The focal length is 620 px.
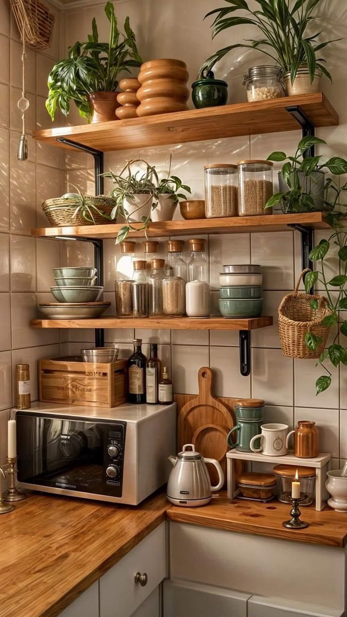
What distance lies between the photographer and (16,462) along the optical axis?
2.14 m

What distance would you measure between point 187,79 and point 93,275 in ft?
2.47

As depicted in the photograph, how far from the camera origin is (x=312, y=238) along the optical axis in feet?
6.72

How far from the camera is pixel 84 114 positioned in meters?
2.26

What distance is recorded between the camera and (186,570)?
1.94 meters

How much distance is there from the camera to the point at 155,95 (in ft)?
6.70

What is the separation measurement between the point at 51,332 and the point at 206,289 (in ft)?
2.28

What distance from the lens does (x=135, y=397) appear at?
87.9 inches

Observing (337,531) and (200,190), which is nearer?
(337,531)

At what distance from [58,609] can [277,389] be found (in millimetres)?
1044

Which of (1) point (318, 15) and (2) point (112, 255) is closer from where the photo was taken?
(1) point (318, 15)

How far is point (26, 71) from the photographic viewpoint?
2246mm

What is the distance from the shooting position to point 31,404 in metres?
2.25

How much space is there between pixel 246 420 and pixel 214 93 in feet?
3.50

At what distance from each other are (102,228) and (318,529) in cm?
116

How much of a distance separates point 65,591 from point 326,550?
0.76 m

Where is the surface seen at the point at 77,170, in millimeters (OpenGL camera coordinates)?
(-383, 548, -2461)

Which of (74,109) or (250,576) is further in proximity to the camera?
(74,109)

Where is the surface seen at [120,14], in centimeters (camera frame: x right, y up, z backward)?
(-20, 111, -234)

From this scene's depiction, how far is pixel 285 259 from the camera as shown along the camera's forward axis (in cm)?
211

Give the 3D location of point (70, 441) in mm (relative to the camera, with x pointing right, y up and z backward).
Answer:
(-342, -438, -2045)
